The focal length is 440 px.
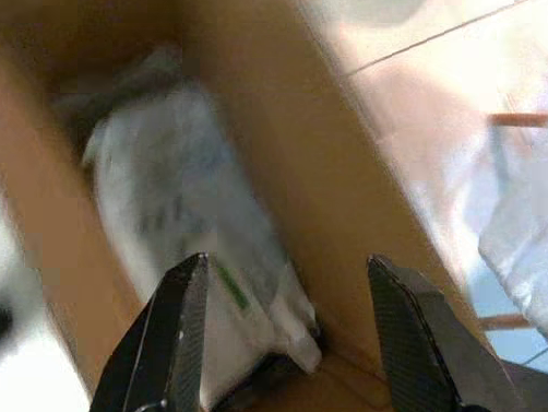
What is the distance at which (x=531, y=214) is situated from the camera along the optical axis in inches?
23.52

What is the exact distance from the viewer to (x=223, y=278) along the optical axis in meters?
0.430

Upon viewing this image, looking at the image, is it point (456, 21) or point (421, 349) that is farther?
point (456, 21)

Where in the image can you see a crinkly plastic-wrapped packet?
(191, 215)

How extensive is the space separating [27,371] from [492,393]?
71.4cm

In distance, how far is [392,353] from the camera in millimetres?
95

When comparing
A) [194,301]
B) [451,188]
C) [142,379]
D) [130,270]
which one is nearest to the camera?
[142,379]

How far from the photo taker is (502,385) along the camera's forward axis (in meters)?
0.071

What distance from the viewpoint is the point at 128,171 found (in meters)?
0.422

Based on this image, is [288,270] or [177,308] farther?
[288,270]

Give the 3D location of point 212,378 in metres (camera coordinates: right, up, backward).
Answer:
(-0.061, -0.170, -0.428)

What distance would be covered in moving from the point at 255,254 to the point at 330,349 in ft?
0.428

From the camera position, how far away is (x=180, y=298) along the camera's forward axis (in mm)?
86

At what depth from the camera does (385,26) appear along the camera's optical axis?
0.827 m

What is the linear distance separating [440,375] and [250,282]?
1.214ft

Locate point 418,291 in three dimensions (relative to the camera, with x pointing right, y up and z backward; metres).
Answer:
(0.029, -0.017, -0.089)

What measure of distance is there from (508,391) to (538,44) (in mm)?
964

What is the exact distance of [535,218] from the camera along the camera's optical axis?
586mm
